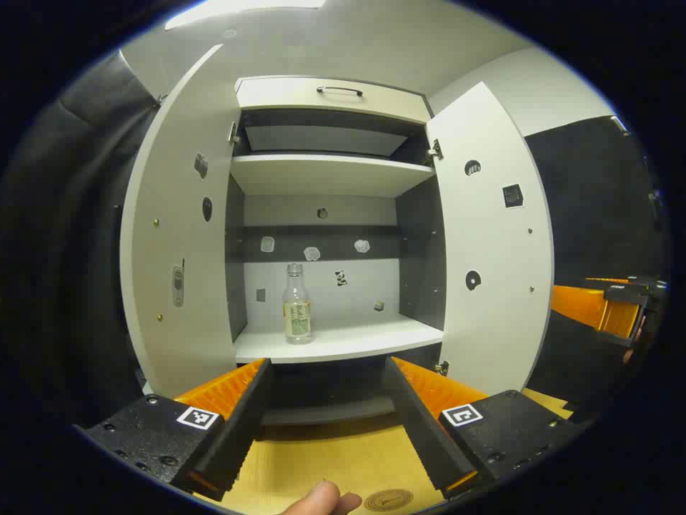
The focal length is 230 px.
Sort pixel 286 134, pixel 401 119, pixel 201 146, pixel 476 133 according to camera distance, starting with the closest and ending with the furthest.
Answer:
pixel 201 146
pixel 476 133
pixel 401 119
pixel 286 134

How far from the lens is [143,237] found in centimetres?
13.2

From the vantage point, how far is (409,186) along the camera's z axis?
621mm

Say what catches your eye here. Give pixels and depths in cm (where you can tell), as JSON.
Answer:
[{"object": "wooden tabletop", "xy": [328, 458]}, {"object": "cabinet", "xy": [328, 96], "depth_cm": 43.0}, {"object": "coaster", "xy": [389, 500]}, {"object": "bottle", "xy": [297, 305], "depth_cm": 45.8}]

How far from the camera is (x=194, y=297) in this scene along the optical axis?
23.0 centimetres

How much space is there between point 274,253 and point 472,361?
0.595 metres

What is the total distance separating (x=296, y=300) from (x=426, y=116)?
2.051 ft

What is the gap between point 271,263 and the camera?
64.2 centimetres

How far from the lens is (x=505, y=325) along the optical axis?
28.9cm

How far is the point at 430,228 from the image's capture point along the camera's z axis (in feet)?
1.796

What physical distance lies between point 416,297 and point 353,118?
22.80 inches

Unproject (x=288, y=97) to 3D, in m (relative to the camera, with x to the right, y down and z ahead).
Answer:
(-0.121, -0.437, 0.409)

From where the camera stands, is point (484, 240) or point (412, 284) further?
point (412, 284)

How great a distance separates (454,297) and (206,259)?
464 mm

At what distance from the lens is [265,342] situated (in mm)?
454

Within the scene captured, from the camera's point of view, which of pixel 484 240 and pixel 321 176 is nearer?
pixel 484 240

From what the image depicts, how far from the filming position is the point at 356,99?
1.459 ft

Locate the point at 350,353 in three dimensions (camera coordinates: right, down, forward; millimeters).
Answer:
(17, 210, 405)
